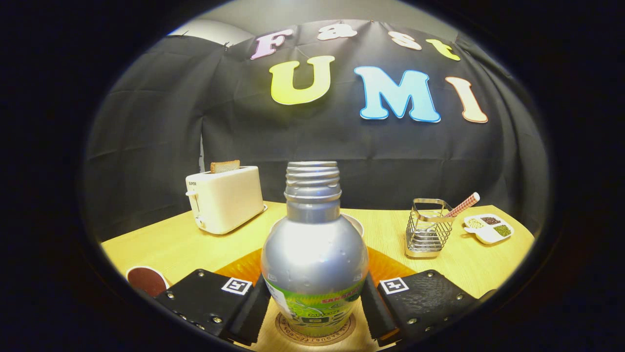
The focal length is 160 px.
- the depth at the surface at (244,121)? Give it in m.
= 0.675
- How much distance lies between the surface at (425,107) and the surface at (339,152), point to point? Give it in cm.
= 41.9
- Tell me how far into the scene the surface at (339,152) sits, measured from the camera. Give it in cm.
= 57.3
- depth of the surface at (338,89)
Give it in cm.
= 53.6
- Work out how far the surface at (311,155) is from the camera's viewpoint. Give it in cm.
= 60.4
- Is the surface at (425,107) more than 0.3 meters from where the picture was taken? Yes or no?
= Yes
